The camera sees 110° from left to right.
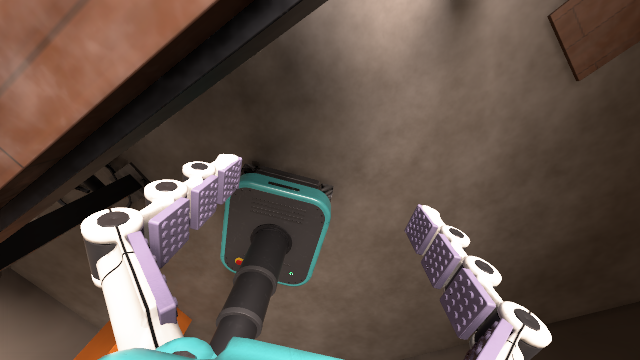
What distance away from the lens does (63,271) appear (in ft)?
5.23

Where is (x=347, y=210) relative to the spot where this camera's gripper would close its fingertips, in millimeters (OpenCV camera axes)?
(147, 158, 1096)

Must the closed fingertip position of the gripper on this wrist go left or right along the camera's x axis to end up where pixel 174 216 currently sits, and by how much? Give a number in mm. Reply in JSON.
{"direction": "left", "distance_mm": 60}

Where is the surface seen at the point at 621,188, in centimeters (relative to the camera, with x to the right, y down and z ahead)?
(147.2, 4.1, 110.1)

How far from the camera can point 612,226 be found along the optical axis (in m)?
1.19

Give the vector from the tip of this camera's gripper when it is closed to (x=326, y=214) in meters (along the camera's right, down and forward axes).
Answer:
(0.023, 0.140, 0.833)

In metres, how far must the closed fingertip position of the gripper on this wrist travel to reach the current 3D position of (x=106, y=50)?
0.20

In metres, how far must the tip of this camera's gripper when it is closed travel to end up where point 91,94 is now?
0.21

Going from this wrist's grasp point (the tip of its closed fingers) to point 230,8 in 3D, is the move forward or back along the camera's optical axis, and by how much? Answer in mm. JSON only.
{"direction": "forward", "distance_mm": 22}

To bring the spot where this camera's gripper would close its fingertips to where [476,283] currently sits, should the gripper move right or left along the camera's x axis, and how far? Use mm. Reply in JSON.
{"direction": "right", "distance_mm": 58}

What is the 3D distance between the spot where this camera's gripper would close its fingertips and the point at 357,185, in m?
1.05

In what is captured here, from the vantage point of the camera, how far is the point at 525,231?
4.051 ft

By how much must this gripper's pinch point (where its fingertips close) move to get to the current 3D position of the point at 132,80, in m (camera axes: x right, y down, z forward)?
(-0.158, -0.092, 0.035)

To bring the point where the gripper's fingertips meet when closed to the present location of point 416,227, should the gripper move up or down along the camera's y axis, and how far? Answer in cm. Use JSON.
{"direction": "down", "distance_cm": 1.9}

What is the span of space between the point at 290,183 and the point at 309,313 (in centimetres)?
112.8

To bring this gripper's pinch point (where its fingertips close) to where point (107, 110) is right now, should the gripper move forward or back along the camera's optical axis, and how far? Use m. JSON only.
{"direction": "forward", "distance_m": 0.059}

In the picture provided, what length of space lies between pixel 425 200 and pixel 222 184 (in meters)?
1.23

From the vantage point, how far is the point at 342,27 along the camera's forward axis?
891 millimetres

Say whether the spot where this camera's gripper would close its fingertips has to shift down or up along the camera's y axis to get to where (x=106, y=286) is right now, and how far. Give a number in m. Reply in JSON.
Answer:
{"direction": "down", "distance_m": 0.019}

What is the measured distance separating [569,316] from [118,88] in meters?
2.44
